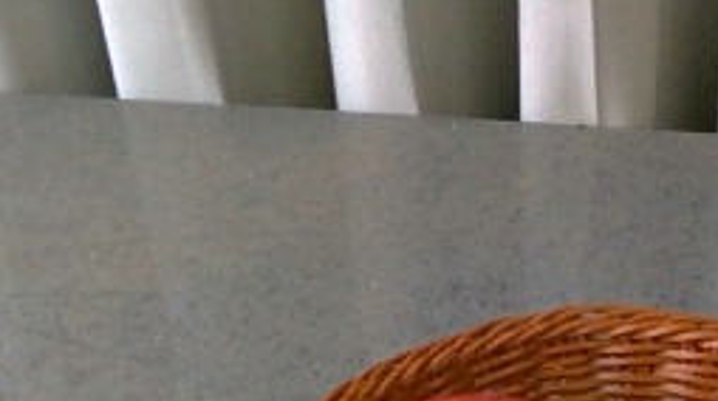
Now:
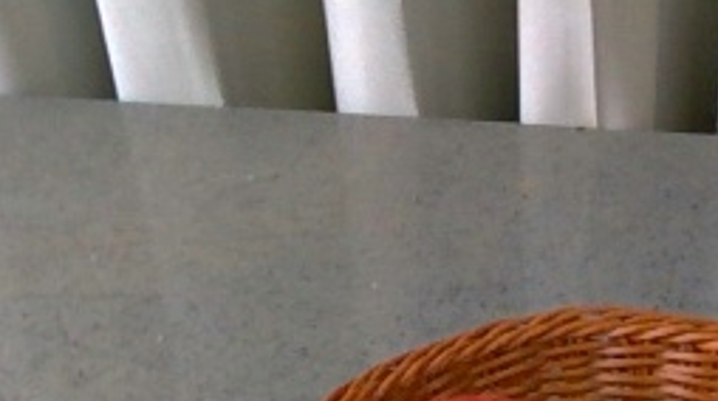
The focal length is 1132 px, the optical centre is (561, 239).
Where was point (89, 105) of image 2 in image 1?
[88, 103]
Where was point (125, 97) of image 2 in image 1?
[125, 95]
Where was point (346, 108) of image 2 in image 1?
[346, 106]
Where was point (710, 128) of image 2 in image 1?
[711, 127]
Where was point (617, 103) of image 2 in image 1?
[618, 101]
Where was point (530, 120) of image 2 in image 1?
[530, 117]
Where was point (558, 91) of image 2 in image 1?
[558, 89]
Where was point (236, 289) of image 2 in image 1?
[236, 287]
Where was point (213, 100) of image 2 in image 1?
[213, 97]
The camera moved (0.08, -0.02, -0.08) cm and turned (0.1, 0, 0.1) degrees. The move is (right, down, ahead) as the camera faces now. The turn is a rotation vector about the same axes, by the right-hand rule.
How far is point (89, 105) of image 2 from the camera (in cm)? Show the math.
In image 1: (88, 103)
Lens distortion: small
Without the rotation = (88, 103) rotated by (-0.1, 0, -0.1) degrees = (88, 106)
Parallax in x = 88 − 89 = -1 px, too small to triangulate
Depth ≈ 75.4 cm
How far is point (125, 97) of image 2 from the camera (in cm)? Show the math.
In image 1: (125, 95)
Lens distortion: small
Without the rotation = (125, 95) rotated by (-0.1, 0, -0.1) degrees = (125, 98)
Parallax in y = 98 − 97 = 1 px, too small to triangulate
Depth ≈ 76.1 cm
